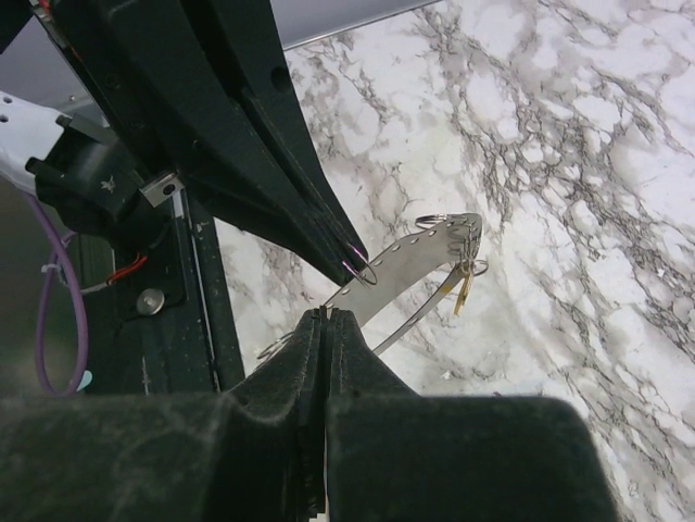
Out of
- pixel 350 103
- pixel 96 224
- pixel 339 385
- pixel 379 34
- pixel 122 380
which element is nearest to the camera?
pixel 339 385

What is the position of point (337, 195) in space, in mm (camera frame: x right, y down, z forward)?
(-15, -77, 475)

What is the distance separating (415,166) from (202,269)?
26.0 cm

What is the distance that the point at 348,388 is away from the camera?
0.078 metres

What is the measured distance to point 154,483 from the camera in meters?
0.029

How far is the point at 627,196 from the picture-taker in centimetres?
42.9

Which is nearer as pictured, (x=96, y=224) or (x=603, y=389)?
(x=603, y=389)

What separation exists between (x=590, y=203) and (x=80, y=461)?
486mm

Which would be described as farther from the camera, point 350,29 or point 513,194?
point 350,29

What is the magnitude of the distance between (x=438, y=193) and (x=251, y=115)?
334mm

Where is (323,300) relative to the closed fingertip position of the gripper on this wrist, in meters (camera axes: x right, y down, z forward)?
(-0.022, 0.017, 0.273)

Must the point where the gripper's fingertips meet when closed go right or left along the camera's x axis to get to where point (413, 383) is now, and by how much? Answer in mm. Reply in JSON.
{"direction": "right", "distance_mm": 61}

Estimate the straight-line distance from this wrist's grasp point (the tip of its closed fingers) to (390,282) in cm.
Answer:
4.7

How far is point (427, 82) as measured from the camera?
0.532m

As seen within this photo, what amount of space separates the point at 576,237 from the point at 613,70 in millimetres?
242

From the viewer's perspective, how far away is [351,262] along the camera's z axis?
0.177 meters

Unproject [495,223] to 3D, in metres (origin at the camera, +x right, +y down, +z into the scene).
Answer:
(0.148, -0.042, 0.435)

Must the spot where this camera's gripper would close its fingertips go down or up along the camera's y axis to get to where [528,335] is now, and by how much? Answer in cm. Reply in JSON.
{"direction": "down", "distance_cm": 4.5}

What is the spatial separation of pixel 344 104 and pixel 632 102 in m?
0.334

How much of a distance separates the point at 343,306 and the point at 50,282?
43.5cm

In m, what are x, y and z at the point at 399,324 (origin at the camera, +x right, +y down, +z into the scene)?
(0.046, 0.057, 0.402)

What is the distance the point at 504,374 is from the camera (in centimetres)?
37.0

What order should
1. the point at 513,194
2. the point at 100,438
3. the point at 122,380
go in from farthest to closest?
the point at 513,194
the point at 122,380
the point at 100,438

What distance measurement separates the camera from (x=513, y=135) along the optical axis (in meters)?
0.480

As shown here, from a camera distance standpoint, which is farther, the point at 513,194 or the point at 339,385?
the point at 513,194

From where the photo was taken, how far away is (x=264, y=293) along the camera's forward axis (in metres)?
0.434

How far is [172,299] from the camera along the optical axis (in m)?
0.436
